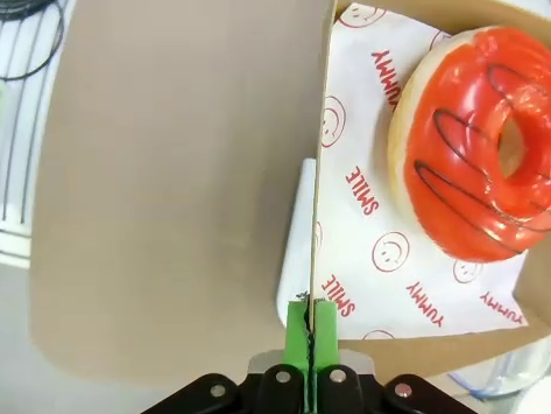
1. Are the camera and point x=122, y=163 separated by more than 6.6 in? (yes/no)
Yes
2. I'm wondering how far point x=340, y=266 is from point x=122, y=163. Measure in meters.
About 0.270 m apart.
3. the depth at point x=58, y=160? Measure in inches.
I'd say 14.6 in.
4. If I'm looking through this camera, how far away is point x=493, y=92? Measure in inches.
About 5.8 in from the camera.
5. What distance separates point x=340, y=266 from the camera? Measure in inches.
It's about 7.5 in away.
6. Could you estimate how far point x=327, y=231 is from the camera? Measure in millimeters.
Estimated at 187 mm.
